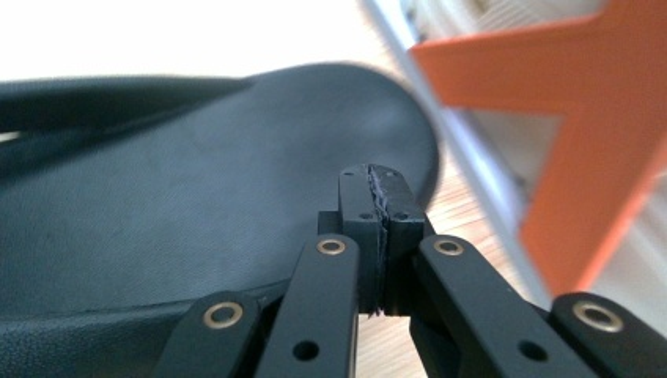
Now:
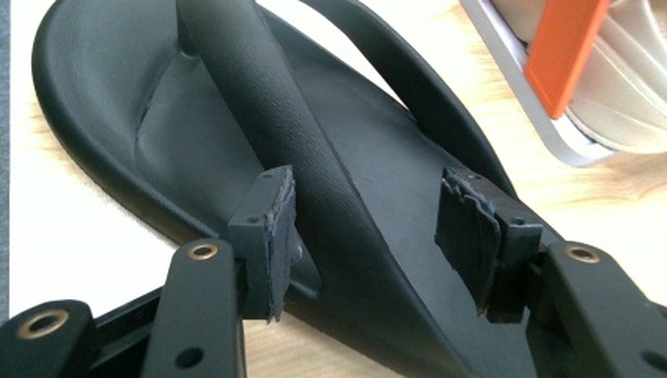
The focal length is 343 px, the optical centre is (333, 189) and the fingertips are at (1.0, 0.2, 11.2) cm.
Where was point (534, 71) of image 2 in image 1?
[532, 236]
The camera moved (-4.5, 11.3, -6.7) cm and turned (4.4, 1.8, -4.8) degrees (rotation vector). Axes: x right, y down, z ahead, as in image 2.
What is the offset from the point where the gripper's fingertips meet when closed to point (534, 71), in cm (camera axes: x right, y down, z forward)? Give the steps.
Same point in image 1: (532, 236)
Lens distortion: small
Without the rotation = (532, 236) rotated by (-4.4, -1.8, 4.8) degrees = (515, 278)
Disparity in y = 278 - 71 = 207 px
Pixels from centre = 278 - 189 = 89 px
Depth = (focal length · move down - pixels from centre · move ahead) / disparity = (343 · 11.3 - 89 · (-6.7)) / 207 = (3875.9 - (-596.3)) / 207 = 4472.2 / 207 = 21.6 cm
Right of the camera ≈ 12.8 cm
Down from the camera ≈ -7.5 cm
From the fingertips = (right, down, depth) - fingertips = (12.8, -7.5, 21.6) - (1.0, 0.2, 11.2) = (11.8, -7.7, 10.4) cm
Between the fingers? no
